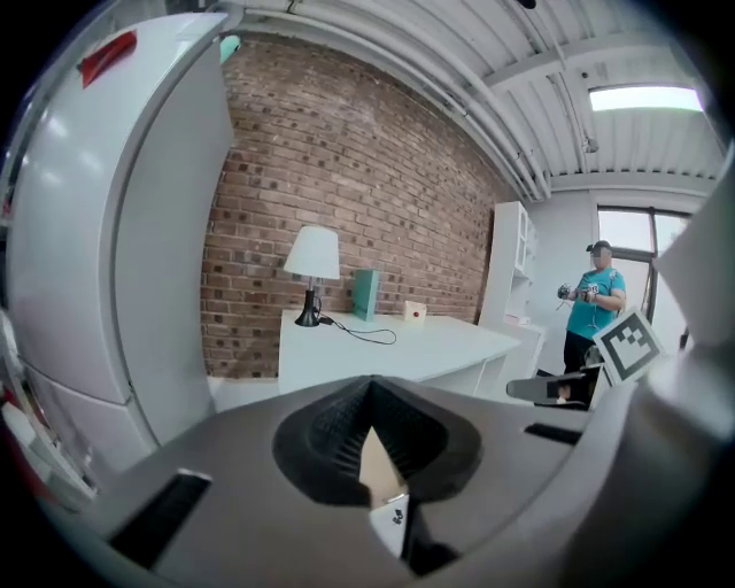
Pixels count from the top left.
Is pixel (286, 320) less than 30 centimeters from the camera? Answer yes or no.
no
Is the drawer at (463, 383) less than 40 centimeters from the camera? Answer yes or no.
no
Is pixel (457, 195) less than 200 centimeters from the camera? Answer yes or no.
yes
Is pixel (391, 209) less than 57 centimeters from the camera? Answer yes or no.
no
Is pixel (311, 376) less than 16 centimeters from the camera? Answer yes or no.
no
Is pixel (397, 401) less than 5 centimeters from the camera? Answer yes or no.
no
